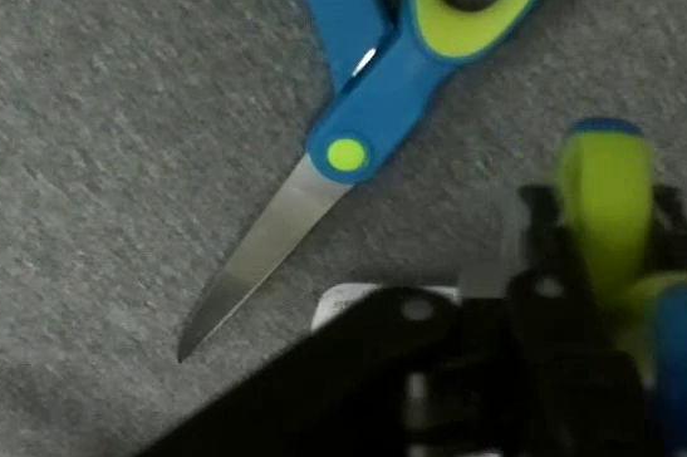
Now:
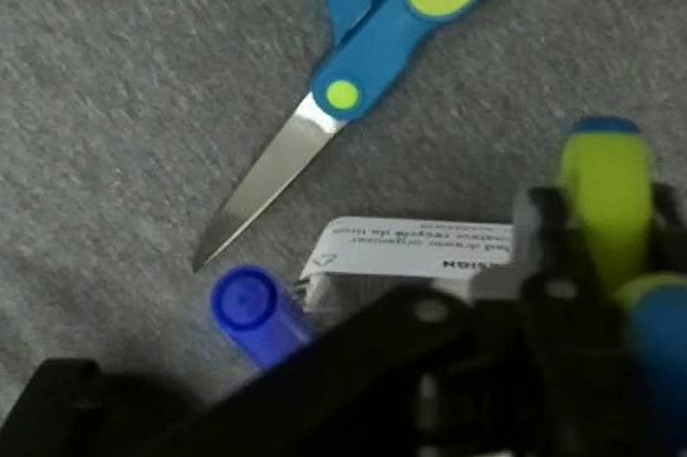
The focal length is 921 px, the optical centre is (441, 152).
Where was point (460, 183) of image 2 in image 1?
[489, 246]
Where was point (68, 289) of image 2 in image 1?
[32, 388]
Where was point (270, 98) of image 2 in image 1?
[259, 160]
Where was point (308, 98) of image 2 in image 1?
[305, 160]
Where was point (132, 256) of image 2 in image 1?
[105, 348]
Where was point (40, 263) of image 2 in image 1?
out of view
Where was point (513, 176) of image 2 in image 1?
hidden
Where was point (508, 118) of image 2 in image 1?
[544, 168]
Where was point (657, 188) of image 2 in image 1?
on the gripper
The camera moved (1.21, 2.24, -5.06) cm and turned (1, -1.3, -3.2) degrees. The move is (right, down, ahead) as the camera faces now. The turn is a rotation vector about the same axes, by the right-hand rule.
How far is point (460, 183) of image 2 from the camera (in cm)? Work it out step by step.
In image 1: (489, 246)
Lens distortion: small
Without the rotation = (489, 246) rotated by (-1, 1.3, 3.2) degrees = (504, 266)
Parallax in y = 266 - 183 = 83 px
Pixels from centre = 266 - 152 = 114 px
Depth = (focal length * move down - pixels from centre * move ahead) / parallax = (921 * 2.24 - 114 * (-5.06)) / 83 = (2063.04 - (-576.84)) / 83 = 2639.88 / 83 = 31.8 cm
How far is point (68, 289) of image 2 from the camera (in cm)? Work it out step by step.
In image 1: (32, 388)
Lens distortion: small
Without the rotation = (32, 388) rotated by (-1, 1.3, 3.2) degrees = (42, 380)
Parallax in y = 380 - 289 = 91 px
Pixels from centre = 380 - 152 = 228 px
Depth = (focal length * move down - pixels from centre * move ahead) / parallax = (921 * 2.24 - 228 * (-5.06)) / 91 = (2063.04 - (-1153.68)) / 91 = 3216.72 / 91 = 35.3 cm
